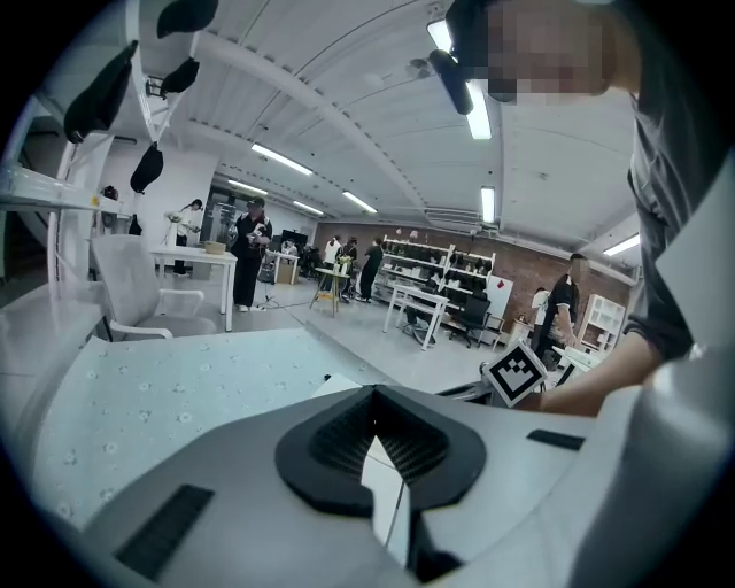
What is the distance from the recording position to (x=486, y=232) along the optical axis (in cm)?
355.6

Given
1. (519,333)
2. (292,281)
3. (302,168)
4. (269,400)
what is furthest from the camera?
(292,281)

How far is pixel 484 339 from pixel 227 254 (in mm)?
4602

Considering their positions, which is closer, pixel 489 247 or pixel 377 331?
pixel 377 331

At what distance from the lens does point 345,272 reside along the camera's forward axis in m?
2.820

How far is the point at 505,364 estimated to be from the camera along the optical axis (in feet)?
0.591

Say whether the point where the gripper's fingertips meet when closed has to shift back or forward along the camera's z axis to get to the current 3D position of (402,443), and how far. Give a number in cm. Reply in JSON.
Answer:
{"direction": "back", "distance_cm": 3.4}

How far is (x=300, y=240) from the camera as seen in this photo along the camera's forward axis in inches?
198.96

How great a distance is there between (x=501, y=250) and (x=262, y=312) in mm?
5099

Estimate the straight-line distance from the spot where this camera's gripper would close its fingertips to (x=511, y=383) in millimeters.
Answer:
186

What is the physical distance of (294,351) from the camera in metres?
0.471

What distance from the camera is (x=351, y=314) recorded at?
10.853 ft

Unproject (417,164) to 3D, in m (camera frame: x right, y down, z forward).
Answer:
(0.824, -2.264, 2.490)

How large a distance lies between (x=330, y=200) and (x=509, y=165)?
15.549 feet

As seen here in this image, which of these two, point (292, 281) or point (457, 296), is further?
point (292, 281)

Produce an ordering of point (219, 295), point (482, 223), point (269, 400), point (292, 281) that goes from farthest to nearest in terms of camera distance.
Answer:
point (292, 281), point (482, 223), point (219, 295), point (269, 400)

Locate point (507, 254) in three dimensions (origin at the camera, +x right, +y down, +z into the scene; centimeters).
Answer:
(334.3, -103.6, 350.4)

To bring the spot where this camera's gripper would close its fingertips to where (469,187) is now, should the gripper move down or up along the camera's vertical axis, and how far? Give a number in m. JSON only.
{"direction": "up", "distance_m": 2.056}

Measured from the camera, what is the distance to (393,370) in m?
1.755

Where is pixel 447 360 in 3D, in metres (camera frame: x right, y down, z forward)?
(1.122, 0.909, 2.292)

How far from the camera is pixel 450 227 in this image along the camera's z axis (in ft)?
13.712

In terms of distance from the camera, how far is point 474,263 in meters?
3.566

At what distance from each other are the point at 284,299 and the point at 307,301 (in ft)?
1.482

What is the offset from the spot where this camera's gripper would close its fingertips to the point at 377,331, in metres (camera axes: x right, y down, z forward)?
(0.122, 0.505, 2.659)

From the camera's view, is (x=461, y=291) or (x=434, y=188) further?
(x=461, y=291)

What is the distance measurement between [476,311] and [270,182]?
6.338m

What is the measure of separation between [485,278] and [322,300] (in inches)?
141.50
